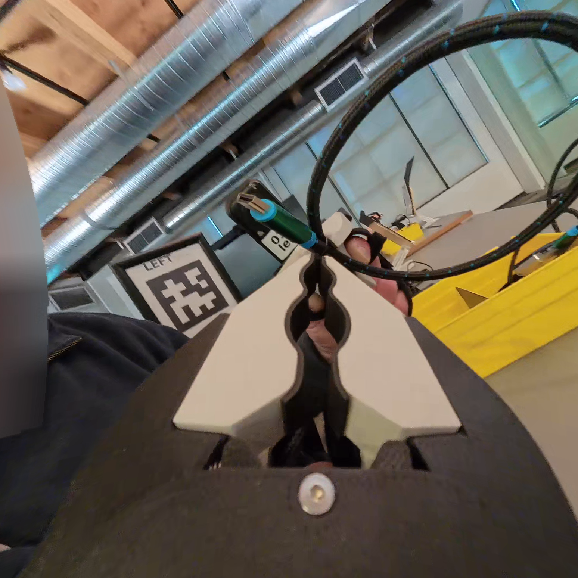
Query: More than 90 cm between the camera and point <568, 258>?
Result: No
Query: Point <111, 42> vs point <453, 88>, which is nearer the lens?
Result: Point <111, 42>
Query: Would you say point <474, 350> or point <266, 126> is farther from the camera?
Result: Point <266, 126>
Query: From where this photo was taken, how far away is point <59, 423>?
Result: 26.5 cm
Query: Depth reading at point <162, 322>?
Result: 74.2 cm
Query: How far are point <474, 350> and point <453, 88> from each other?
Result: 572.4 cm
